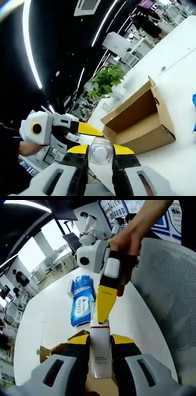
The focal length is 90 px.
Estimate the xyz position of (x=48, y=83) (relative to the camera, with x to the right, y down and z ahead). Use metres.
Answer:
(-1.866, -0.598, 2.877)

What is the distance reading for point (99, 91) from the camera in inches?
28.40

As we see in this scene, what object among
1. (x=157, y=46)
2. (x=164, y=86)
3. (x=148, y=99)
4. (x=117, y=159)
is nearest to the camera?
(x=117, y=159)

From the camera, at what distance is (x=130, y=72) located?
1.03 m

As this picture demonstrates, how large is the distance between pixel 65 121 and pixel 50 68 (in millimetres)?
2991

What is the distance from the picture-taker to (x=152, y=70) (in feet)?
1.59

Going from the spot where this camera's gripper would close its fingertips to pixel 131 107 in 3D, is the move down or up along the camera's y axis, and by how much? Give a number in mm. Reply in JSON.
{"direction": "up", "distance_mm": 30}

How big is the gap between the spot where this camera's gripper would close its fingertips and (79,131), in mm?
55

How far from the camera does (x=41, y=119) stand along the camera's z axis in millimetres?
151

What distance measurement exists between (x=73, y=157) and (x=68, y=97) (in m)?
5.07

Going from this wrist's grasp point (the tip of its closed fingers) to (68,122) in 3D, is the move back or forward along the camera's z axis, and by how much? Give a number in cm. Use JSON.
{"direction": "forward", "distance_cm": 4.3}

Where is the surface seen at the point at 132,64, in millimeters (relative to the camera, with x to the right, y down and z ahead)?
(1293, -1303, 2972)

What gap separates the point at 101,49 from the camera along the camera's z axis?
5.10 metres

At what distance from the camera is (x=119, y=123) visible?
1.239 feet

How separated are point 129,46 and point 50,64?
4.41 metres

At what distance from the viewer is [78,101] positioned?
204.39 inches

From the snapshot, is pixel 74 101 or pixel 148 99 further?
pixel 74 101

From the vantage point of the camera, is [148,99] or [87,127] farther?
[148,99]

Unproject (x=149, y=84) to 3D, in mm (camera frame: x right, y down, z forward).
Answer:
(249, -69, 363)

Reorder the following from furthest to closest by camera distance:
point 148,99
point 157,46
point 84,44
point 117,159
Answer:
point 84,44, point 157,46, point 148,99, point 117,159

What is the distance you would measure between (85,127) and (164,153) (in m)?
0.21

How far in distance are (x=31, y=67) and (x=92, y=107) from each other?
4061 millimetres

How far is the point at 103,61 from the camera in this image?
17.134 feet

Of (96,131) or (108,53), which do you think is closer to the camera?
(96,131)

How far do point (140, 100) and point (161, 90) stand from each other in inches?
5.14

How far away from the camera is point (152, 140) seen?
15.2 centimetres

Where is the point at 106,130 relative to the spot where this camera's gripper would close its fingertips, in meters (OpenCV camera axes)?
(0.028, 0.093, 0.277)
